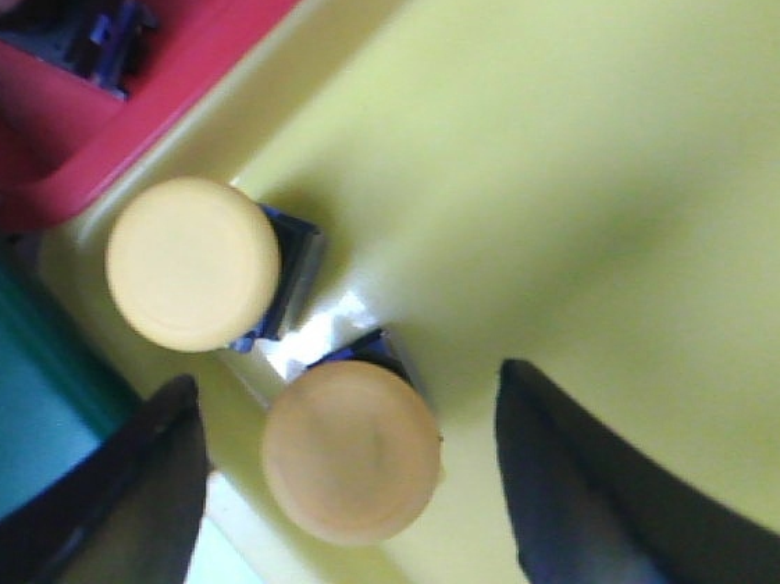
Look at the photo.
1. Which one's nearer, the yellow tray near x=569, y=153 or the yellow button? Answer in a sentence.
The yellow button is the nearer one.
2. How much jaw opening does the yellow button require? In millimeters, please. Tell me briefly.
Around 36 mm across.
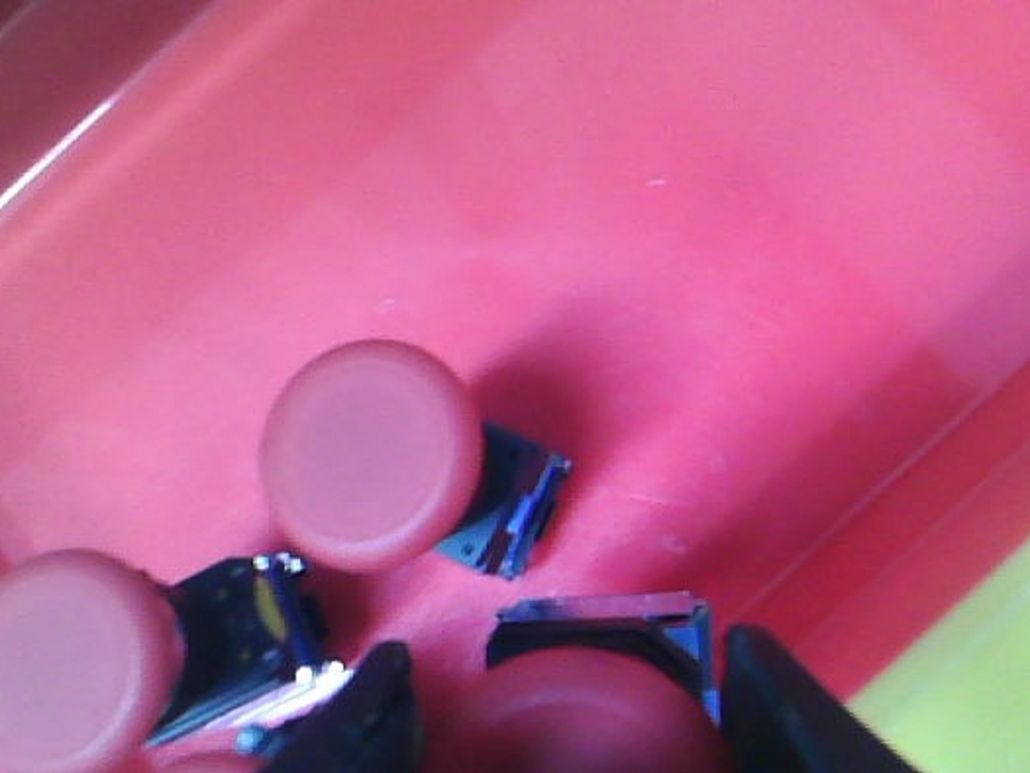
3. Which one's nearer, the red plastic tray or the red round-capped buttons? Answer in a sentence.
The red round-capped buttons are the nearer one.
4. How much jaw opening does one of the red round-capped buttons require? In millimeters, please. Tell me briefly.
Around 37 mm across.
